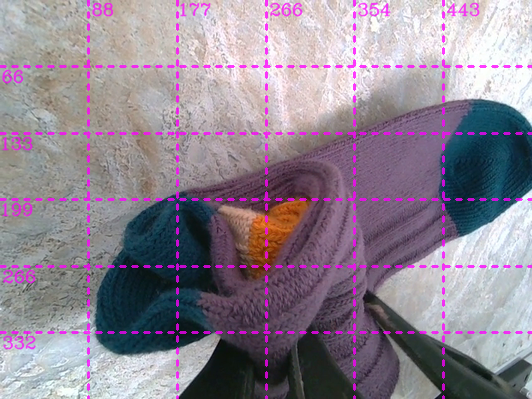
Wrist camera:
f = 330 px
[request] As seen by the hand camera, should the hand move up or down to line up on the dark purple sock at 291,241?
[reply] Up
